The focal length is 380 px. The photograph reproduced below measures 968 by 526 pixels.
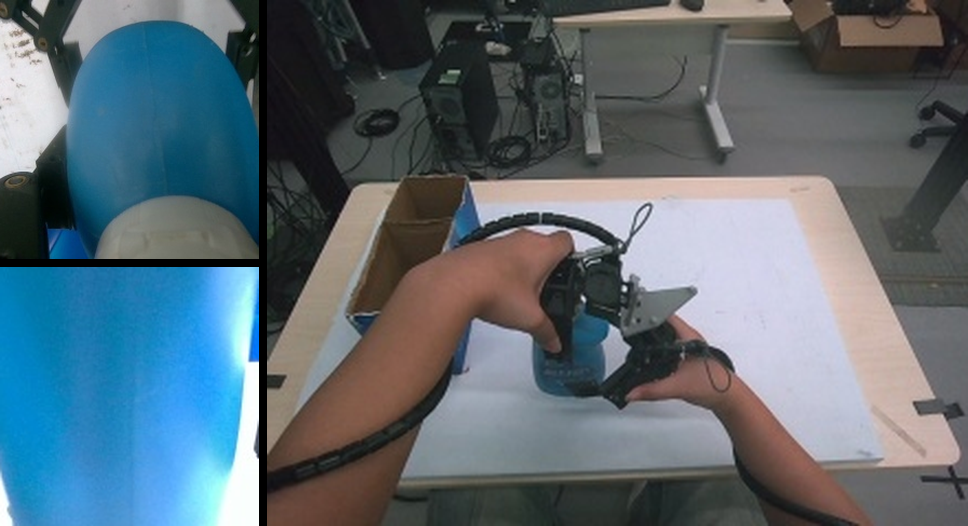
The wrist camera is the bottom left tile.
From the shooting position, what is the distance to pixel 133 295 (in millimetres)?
58

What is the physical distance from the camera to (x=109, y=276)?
56 mm

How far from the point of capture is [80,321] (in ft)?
0.196

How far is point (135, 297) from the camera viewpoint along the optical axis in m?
0.059

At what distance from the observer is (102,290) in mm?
57

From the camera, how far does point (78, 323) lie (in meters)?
0.060

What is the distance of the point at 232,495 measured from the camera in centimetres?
22.3
